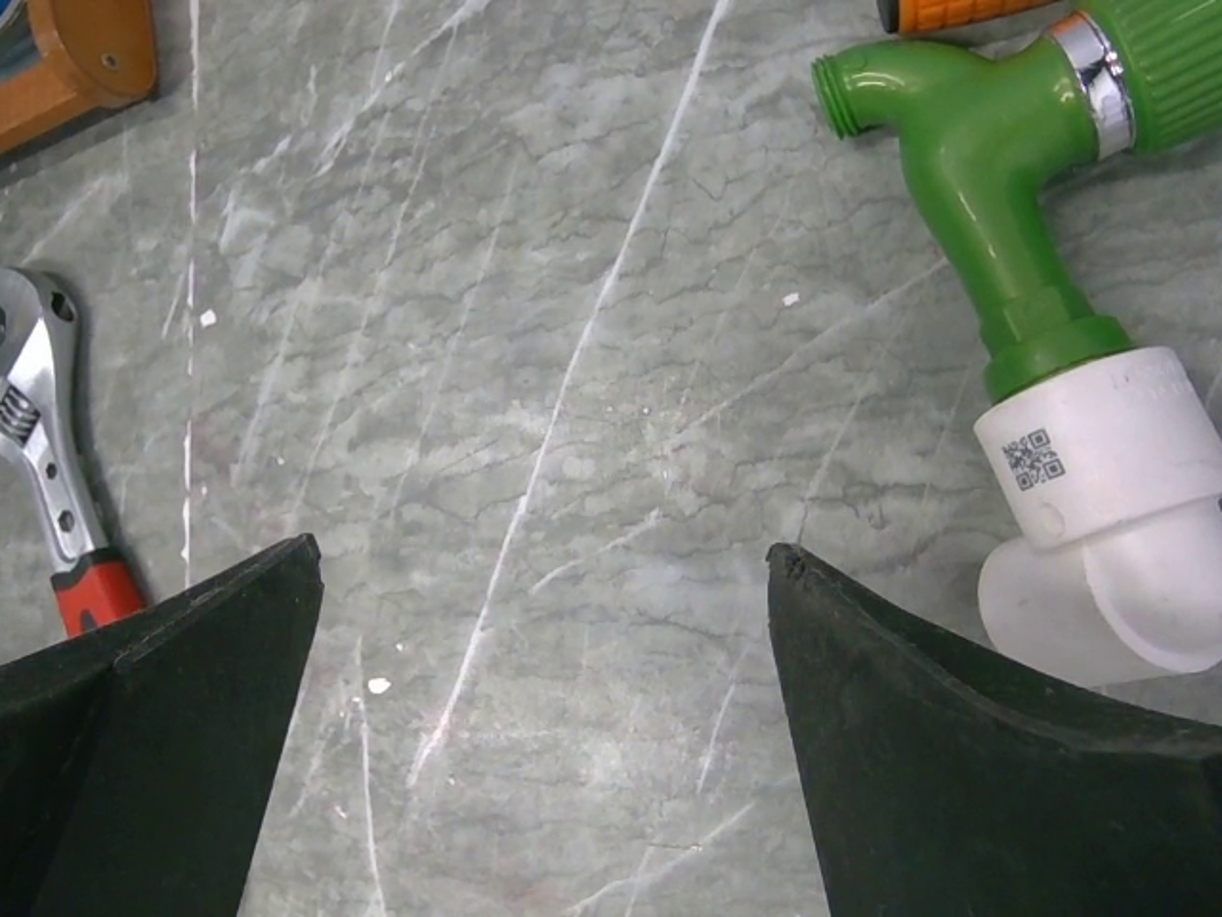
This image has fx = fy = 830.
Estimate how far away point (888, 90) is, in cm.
18.8
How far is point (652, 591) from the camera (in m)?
0.230
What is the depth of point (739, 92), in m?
0.220
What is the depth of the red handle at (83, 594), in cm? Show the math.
Real size ≈ 3.0 cm
Edge pixels: (57, 605), (130, 576)
Size in pixels = √((130 - 57)² + (605 - 576)²) = 79 px
Distance = focal length · real size / size in pixels = 830 · 3.0 / 79 = 31.5 cm
